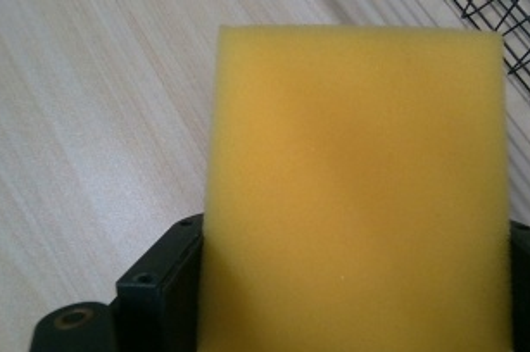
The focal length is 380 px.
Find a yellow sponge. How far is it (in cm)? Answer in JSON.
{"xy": [354, 304], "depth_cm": 7.8}
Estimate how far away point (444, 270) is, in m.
0.079
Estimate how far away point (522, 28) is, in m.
0.134
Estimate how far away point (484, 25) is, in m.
0.136
